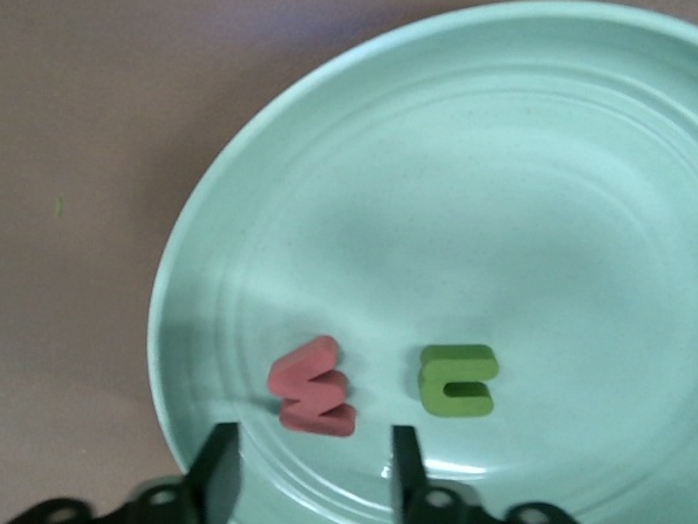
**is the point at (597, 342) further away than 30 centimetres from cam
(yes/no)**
No

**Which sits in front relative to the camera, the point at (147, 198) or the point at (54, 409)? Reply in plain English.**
The point at (147, 198) is nearer.

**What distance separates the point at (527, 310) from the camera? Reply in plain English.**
16.6 centimetres or so.

